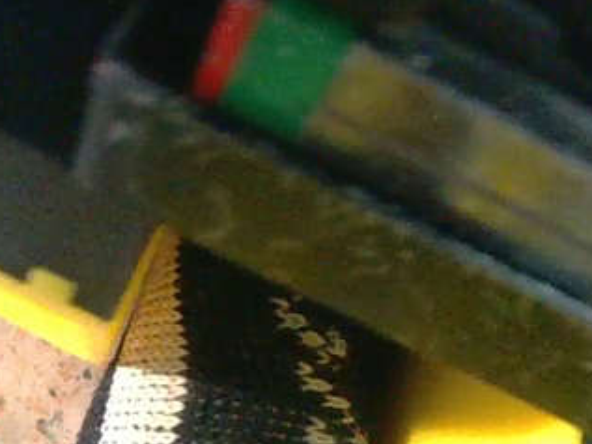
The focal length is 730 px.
I'm checking: point (x=230, y=422) further than 2 inches from the camera? -> Yes.
How far away does point (x=189, y=383) sit from the point where this was shot? (in inches) -> 3.6 inches.
Give me the depth of point (x=45, y=364). (in inches) -> 4.7 inches.
Which is the far one, point (x=53, y=415) or point (x=116, y=431)? -> Point (x=53, y=415).
I want to know how far point (x=234, y=344) is from the camera. (in inches) -> 3.7 inches.
Has point (x=183, y=435) got more than 2 inches of space between it and the camera? -> Yes.
